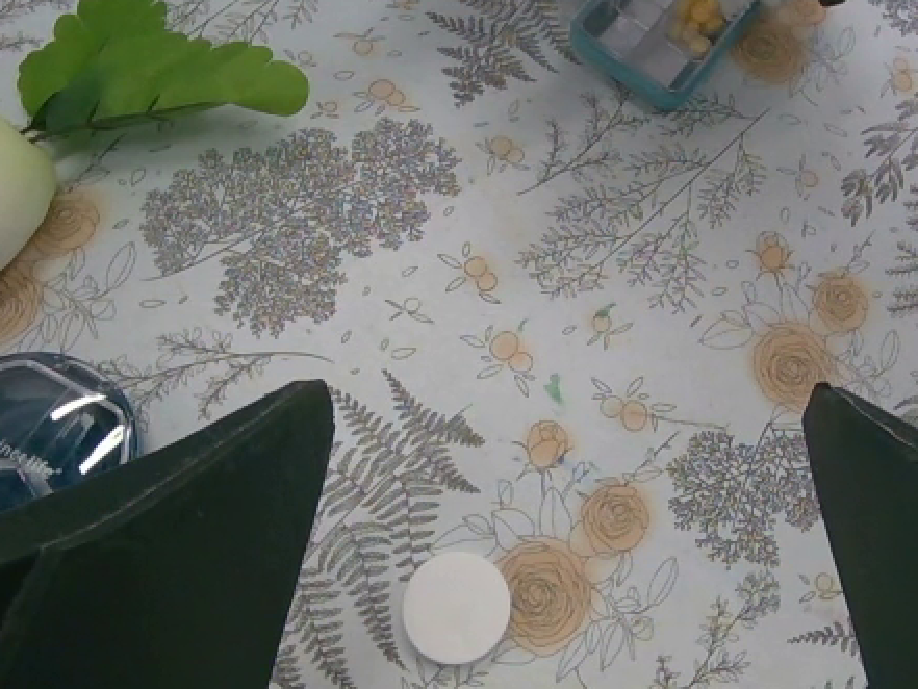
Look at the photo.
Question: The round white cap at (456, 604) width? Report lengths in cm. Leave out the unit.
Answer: 3.9

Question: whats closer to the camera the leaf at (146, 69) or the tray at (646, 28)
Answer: leaf

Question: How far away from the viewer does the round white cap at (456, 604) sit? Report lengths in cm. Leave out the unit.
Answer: 29.8

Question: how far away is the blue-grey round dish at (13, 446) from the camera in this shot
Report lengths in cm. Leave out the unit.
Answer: 27.5

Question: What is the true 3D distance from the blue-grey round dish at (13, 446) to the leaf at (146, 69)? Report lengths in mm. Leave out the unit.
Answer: 147

